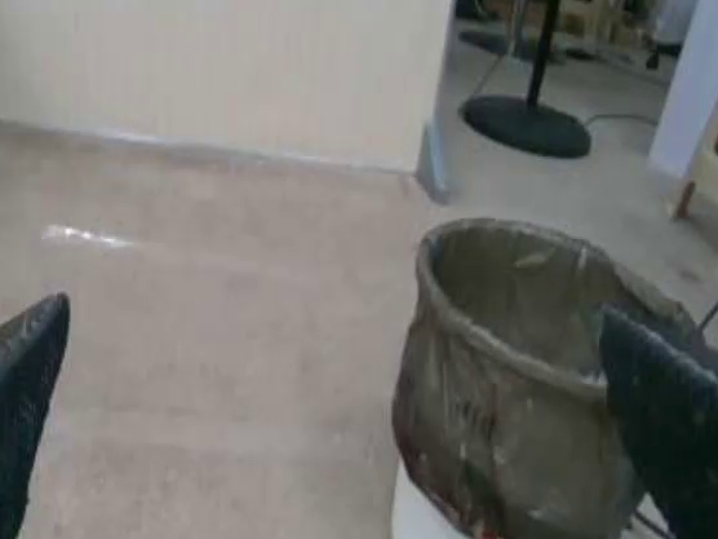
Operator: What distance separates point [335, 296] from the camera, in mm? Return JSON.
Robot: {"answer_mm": 1109}
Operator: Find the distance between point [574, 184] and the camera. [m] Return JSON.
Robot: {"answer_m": 1.895}
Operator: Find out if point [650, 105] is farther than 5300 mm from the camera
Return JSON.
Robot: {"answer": false}
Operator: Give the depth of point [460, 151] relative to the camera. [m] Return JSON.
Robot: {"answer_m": 1.911}
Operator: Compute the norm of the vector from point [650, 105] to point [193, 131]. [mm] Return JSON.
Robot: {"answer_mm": 2112}
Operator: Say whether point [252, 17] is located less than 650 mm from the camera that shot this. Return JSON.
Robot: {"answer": false}
